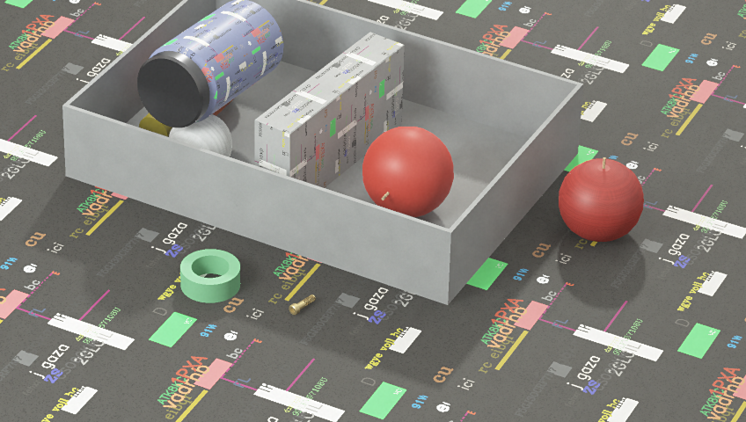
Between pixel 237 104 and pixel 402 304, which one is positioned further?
pixel 237 104

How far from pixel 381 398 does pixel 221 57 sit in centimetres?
36.7

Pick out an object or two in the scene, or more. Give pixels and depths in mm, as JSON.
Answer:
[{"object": "box", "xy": [334, 113], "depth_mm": 2593}, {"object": "bolt", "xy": [301, 304], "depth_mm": 2480}]

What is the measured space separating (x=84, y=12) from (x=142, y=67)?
305 millimetres

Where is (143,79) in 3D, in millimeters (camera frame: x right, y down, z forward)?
(-199, -114, 2577)

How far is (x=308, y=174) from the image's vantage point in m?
2.59

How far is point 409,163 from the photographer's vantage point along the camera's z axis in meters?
2.54

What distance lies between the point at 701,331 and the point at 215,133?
18.24 inches

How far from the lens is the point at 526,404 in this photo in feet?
7.84

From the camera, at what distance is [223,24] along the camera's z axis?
2.61 meters

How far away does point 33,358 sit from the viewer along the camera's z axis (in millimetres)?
2425

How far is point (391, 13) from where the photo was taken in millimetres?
2872

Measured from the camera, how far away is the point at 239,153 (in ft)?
8.75

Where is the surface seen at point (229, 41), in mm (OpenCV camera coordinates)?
(-126, -148, 2596)

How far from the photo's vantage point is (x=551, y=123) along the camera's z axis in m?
2.60

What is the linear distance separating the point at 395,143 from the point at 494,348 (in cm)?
21.4

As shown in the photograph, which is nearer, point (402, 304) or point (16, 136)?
point (402, 304)
